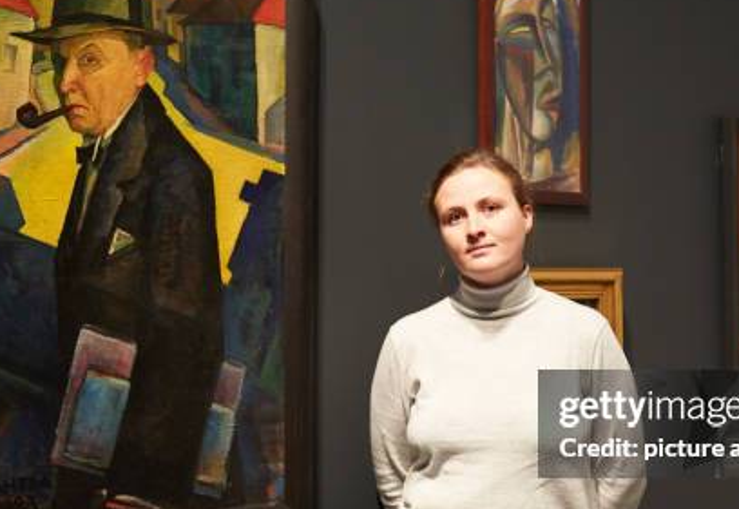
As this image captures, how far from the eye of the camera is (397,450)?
1.87 meters

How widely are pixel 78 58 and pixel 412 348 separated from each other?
2.42 ft

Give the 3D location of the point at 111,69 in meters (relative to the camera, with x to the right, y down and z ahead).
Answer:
(-0.42, -0.30, 1.74)

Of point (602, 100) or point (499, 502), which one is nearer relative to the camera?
point (499, 502)

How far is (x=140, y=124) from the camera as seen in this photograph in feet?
5.78

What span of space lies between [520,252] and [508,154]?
1.24 feet

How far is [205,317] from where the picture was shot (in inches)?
70.6

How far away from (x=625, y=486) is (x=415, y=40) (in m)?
0.95

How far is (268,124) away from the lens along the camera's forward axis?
1.85m

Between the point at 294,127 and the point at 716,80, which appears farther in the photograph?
the point at 716,80

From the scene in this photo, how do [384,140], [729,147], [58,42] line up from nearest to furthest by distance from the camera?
[58,42] < [384,140] < [729,147]

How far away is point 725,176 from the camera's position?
2416 millimetres

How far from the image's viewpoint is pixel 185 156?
179 centimetres

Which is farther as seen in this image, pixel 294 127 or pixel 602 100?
pixel 602 100

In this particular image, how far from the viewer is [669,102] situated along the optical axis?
7.83 feet

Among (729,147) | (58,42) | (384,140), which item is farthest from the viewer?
(729,147)

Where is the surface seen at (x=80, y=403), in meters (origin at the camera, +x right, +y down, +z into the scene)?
(-0.46, 0.24, 1.69)

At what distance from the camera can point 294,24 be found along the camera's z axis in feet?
6.12

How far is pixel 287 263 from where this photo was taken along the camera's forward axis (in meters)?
1.85

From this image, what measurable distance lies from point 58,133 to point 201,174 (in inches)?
9.4

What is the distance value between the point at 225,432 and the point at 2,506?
371 mm

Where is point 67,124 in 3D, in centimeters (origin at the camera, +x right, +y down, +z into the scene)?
(-48, -21, 171)

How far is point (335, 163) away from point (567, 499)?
2.44ft
